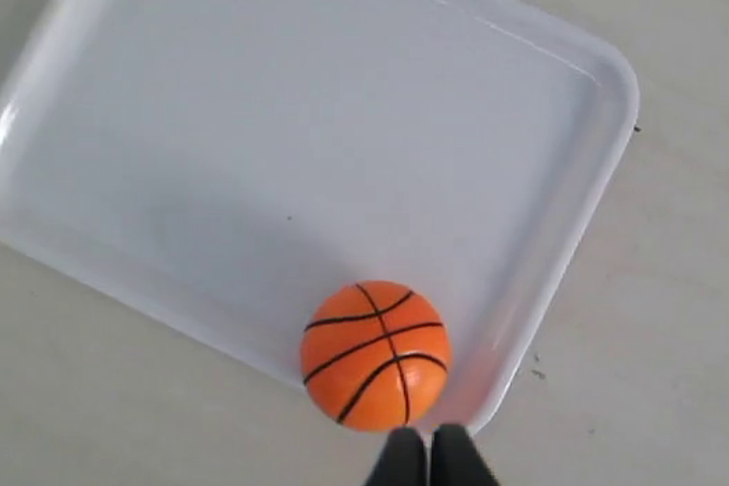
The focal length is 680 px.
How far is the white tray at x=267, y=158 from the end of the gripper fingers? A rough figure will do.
Roughly 23 cm
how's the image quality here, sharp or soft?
It's a bit soft and low-res, but the main objects are still easy to make out.
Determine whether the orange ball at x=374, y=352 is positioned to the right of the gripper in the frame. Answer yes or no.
No
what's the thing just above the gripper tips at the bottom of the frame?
a small orange toy basketball
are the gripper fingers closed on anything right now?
No, the fingertips are close together with nothing visible gripped between them.
